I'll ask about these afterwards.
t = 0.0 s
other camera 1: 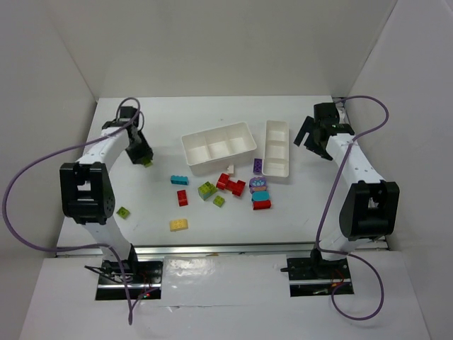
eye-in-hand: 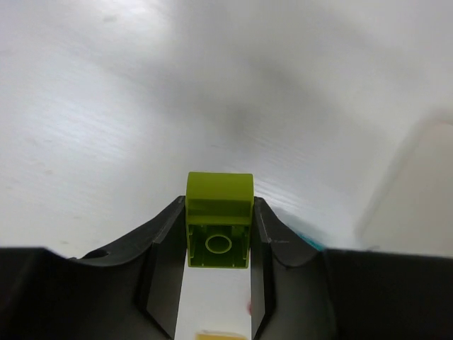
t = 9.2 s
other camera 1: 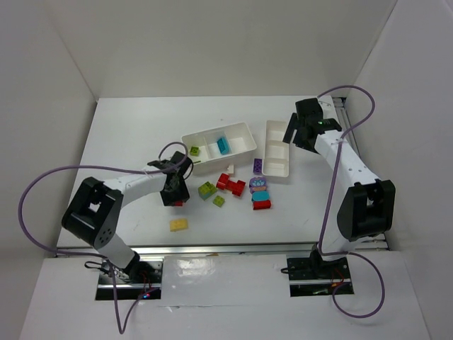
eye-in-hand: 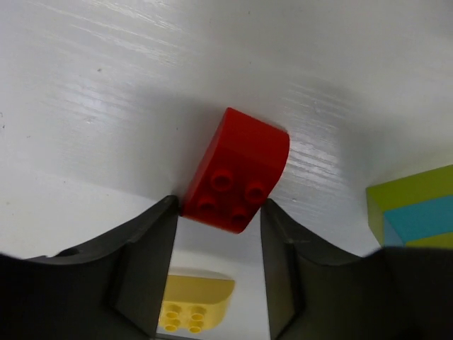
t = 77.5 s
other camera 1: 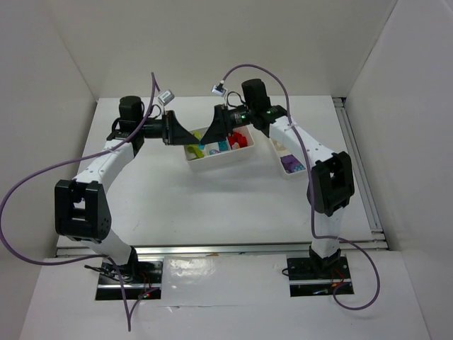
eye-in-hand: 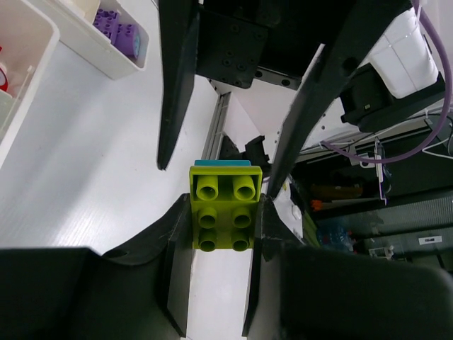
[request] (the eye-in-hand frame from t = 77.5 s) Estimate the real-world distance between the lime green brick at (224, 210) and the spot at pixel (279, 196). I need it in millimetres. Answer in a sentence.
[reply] The straight-line distance between the lime green brick at (224, 210) and the spot at pixel (279, 196) is 882 mm.
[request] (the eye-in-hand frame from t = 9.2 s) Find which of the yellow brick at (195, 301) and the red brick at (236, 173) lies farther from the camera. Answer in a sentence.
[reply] Looking at the yellow brick at (195, 301) and the red brick at (236, 173), the one further back is the yellow brick.
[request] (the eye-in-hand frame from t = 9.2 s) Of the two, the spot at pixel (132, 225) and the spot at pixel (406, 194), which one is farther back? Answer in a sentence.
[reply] Comparing how far the spot at pixel (132, 225) and the spot at pixel (406, 194) are from the camera, the farther is the spot at pixel (406, 194).
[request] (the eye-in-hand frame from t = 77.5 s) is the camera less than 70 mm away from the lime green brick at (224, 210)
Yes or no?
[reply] No.
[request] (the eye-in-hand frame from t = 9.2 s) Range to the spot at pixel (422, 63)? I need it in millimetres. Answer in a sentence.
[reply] The camera's distance to the spot at pixel (422, 63) comes out to 112 mm.
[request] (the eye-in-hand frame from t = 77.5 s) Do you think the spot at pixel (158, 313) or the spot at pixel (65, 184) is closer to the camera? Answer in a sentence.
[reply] Of the spot at pixel (158, 313) and the spot at pixel (65, 184), the camera is closer to the spot at pixel (158, 313).
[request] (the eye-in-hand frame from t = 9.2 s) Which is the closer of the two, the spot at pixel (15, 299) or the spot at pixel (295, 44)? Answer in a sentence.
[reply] Of the spot at pixel (15, 299) and the spot at pixel (295, 44), the lower depth value goes to the spot at pixel (15, 299).
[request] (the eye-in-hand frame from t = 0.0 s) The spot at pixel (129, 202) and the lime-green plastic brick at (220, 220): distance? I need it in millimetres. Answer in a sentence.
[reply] The distance of the spot at pixel (129, 202) from the lime-green plastic brick at (220, 220) is about 117 mm.
